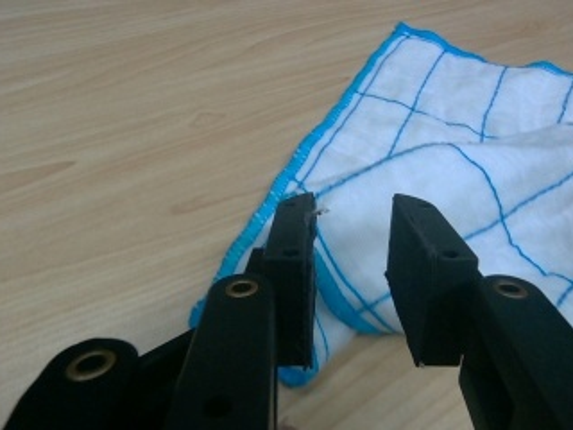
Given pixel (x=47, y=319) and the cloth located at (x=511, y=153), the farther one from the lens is the cloth located at (x=511, y=153).
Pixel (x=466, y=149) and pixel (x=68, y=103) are 228 mm apart.
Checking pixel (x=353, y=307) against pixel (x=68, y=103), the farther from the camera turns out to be pixel (x=68, y=103).
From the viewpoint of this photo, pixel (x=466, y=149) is 189 mm away.
